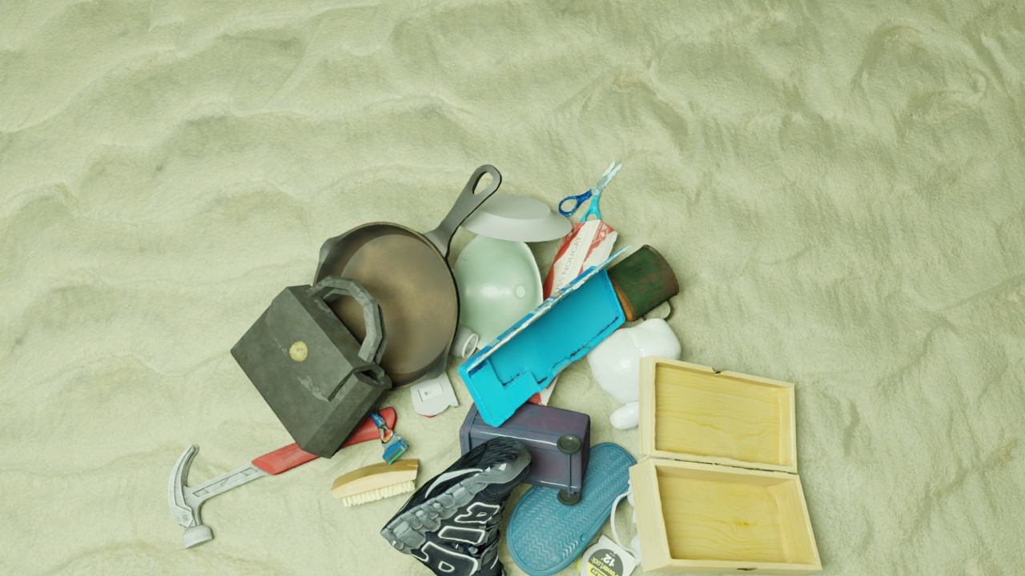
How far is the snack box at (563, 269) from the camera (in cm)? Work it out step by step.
Edges: (604, 222), (529, 401)
Real size across the view ≈ 27.3 cm
Size in the image = √((604 − 529)² + (401 − 222)²) = 194 px
Focal length ≈ 730 px
Depth = focal length × real size / size in the image = 730 × 27.3 / 194 = 102.7 cm
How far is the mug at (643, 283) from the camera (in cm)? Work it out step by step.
Edges: (618, 300), (670, 266)
Real size across the view ≈ 8.8 cm
Size in the image = √((670 − 618)² + (300 − 266)²) = 62 px
Depth = focal length × real size / size in the image = 730 × 8.8 / 62 = 103.6 cm
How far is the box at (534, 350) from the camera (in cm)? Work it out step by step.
Edges: (460, 377), (629, 245)
Real size across the view ≈ 26.8 cm
Size in the image = √((629 − 460)² + (377 − 245)²) = 214 px
Depth = focal length × real size / size in the image = 730 × 26.8 / 214 = 91.4 cm
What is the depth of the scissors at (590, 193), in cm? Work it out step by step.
Edges: (558, 212), (622, 165)
Real size across the view ≈ 12.1 cm
Size in the image = √((622 − 558)² + (212 − 165)²) = 79 px
Depth = focal length × real size / size in the image = 730 × 12.1 / 79 = 111.8 cm
